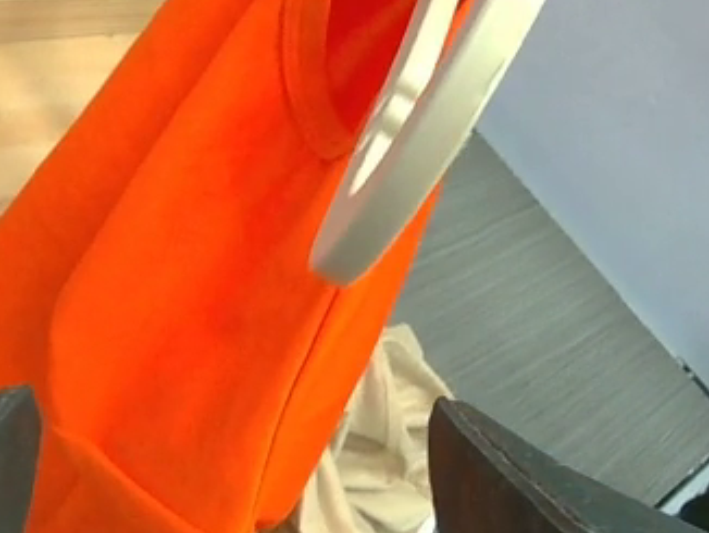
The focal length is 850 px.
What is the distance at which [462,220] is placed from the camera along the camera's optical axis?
0.87 m

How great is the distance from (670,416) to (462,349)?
0.22m

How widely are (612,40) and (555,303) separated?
0.27 m

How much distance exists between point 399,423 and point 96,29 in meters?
0.54

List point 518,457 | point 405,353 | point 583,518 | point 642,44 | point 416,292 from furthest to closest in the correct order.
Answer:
1. point 642,44
2. point 416,292
3. point 405,353
4. point 518,457
5. point 583,518

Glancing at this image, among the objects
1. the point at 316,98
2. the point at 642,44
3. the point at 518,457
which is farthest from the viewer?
the point at 642,44

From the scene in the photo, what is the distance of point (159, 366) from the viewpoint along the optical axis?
285mm

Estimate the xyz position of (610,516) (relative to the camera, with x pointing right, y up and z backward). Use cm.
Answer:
(2.7, -2.7, -9.4)

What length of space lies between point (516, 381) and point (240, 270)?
21.45 inches

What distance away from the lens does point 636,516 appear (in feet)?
0.31

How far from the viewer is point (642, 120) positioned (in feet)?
2.96

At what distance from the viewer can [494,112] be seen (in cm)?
101.8

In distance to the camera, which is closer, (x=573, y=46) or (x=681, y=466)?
(x=681, y=466)

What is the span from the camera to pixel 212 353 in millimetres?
275

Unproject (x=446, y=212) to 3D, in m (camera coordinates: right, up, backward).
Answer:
(0.089, 0.053, -0.872)

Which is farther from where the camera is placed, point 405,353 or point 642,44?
point 642,44

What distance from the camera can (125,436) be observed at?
0.958 feet

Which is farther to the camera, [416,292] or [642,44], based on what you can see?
[642,44]

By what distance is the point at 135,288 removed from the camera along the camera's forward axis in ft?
0.93

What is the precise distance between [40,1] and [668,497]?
2.312ft

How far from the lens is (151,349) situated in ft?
0.94

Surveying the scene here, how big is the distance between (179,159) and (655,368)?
0.70m

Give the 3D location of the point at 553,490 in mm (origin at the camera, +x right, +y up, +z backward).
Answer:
(23, -26, -101)
